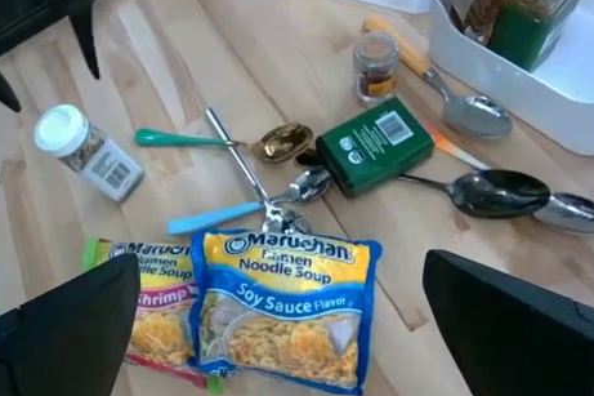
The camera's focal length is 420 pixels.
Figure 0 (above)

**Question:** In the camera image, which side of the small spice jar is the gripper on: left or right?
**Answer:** left

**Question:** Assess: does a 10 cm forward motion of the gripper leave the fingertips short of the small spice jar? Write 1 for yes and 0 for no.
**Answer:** 1

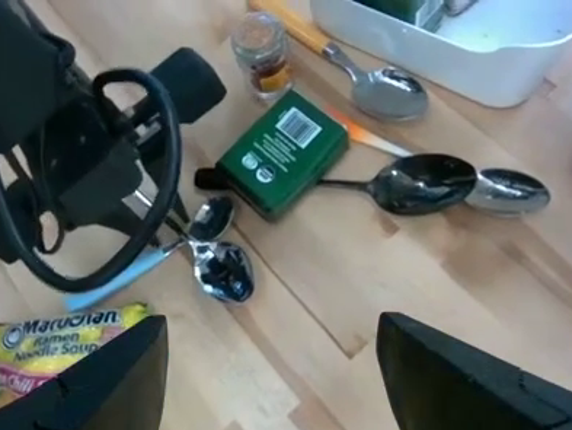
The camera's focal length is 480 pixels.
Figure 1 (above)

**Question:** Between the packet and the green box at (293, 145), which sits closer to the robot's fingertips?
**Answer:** green box

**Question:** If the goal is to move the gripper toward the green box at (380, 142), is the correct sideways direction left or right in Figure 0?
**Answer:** right

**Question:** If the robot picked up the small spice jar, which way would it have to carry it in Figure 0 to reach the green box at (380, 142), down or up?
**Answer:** down

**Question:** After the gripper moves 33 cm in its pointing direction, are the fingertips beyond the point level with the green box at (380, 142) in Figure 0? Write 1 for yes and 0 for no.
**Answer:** 1

